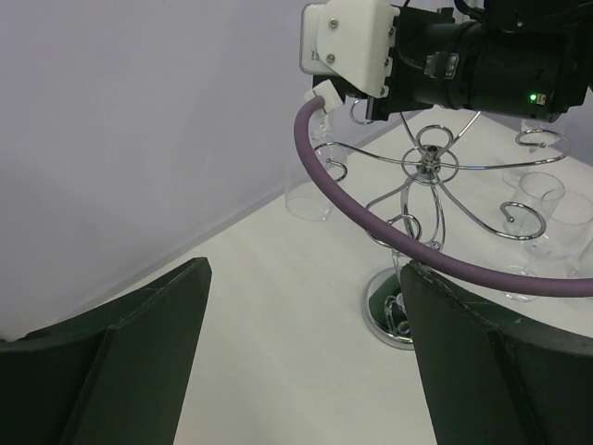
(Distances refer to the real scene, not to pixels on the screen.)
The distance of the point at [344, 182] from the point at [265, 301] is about 33 cm.
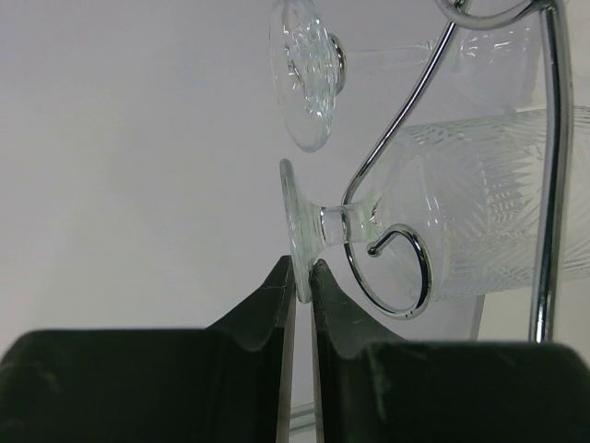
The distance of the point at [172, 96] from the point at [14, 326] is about 36 cm.
